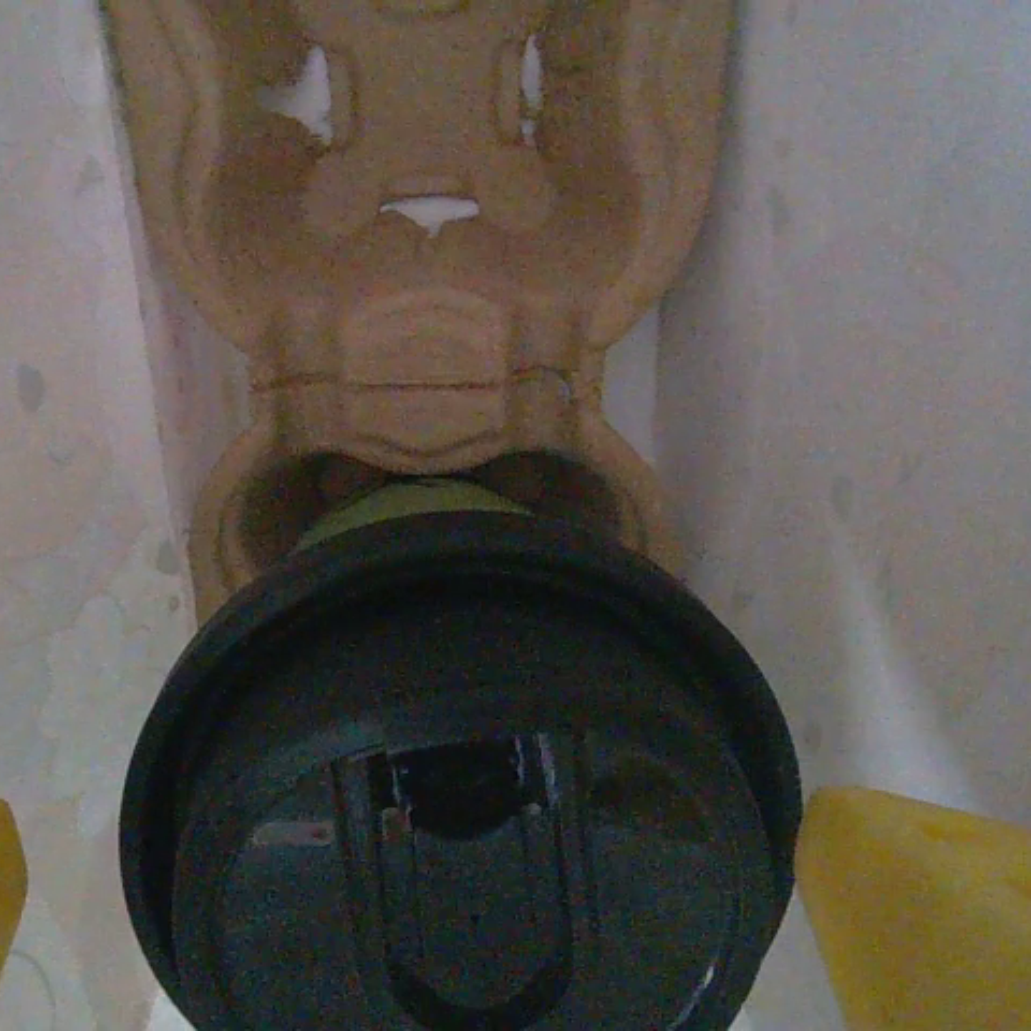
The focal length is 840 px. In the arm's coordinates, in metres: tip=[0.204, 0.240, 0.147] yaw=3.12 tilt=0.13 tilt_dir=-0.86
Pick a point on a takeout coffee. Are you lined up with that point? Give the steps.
Takeout coffee: at (460, 785)
Where the gripper would land: (411, 834)
Error right in the picture ≈ 0.006 m
Error up in the picture ≈ 0.009 m
Picture right, in the arm's axes = (cos(yaw), sin(yaw)) = (cos(3.12), sin(3.12)) = (-1.000, 0.022)
Picture up, in the arm's axes = (-sin(yaw), cos(yaw)) = (-0.022, -1.000)
Move = error right * picture right + error up * picture up = 0.006 * (-1.000, 0.022) + 0.009 * (-0.022, -1.000) = (-0.006, -0.009) m
Target = tip + move = (0.204, 0.240) + (-0.006, -0.009) = (0.198, 0.231) m
Distance to move = sqrt((-0.006)^2 + (-0.009)^2) = 0.011 m
Lined up (within 0.02 m)? 0.011 < 0.02, so yes
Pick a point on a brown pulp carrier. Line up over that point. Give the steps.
Brown pulp carrier: at (432, 321)
Where the gripper would land: (411, 834)
Error right in the picture ≈ -0.002 m
Error up in the picture ≈ 0.045 m
Picture right, in the arm's axes = (cos(yaw), sin(yaw)) = (cos(3.12), sin(3.12)) = (-1.000, 0.022)
Picture up, in the arm's axes = (-sin(yaw), cos(yaw)) = (-0.022, -1.000)
Move = error right * picture right + error up * picture up = -0.002 * (-1.000, 0.022) + 0.045 * (-0.022, -1.000) = (0.001, -0.045) m
Target = tip + move = (0.204, 0.240) + (0.001, -0.045) = (0.205, 0.195) m
Distance to move = sqrt(0.001^2 + (-0.045)^2) = 0.045 m
Already lined up (within 0.02 m)? 0.045 >= 0.02, so no
